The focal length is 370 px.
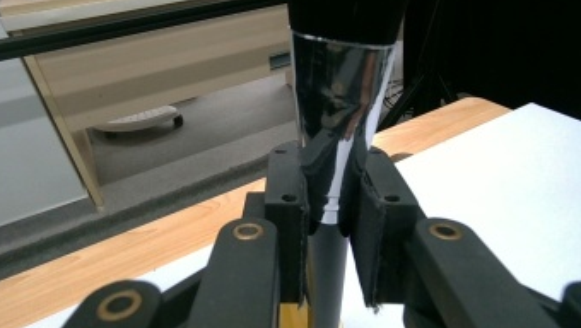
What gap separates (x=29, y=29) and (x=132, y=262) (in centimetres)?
96.7

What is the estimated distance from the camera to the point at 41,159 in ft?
4.01

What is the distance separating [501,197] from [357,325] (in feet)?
0.76

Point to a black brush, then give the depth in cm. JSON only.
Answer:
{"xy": [340, 118], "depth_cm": 7.5}

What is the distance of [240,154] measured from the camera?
164.3 cm

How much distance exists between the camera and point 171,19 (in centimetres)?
93.9

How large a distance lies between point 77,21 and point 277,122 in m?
1.00

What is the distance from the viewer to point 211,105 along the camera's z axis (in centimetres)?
206.8

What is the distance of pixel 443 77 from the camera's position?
59.10 inches

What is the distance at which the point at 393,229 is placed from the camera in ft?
0.25

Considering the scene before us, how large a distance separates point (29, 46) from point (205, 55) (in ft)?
2.07

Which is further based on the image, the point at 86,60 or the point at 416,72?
the point at 416,72

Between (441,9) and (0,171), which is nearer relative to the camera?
(0,171)

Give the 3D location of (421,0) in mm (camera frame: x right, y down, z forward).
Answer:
(488, -609, 1362)

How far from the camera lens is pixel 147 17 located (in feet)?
2.99

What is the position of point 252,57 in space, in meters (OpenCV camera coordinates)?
(-0.152, -0.424, 1.457)

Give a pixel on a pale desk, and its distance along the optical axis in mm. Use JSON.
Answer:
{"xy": [163, 57], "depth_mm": 1291}

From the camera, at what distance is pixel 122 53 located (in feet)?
4.00

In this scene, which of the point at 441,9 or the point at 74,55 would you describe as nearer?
the point at 74,55
